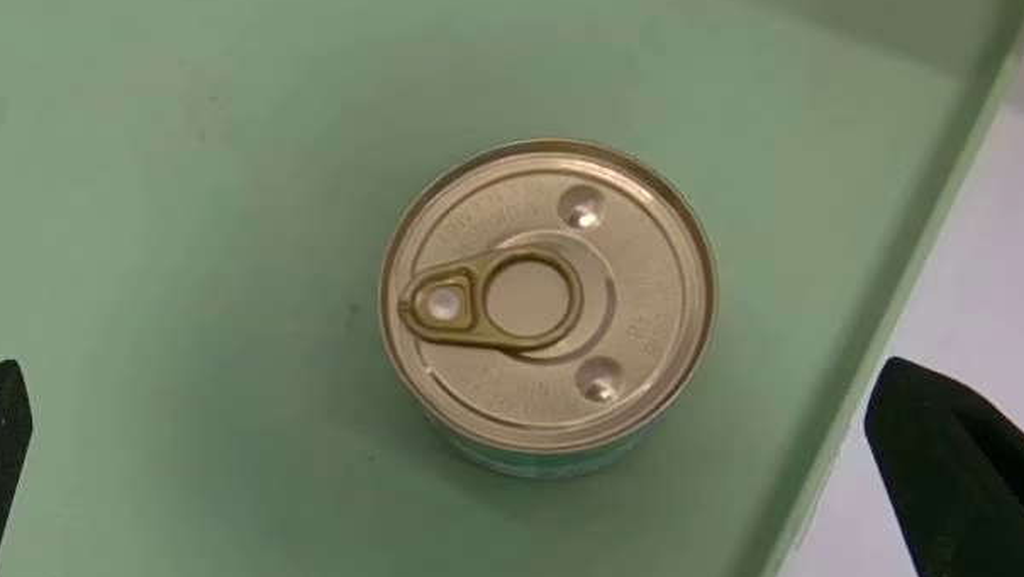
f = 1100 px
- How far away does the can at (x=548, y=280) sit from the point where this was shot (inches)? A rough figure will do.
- 9 inches
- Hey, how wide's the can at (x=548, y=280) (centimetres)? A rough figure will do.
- 7 centimetres
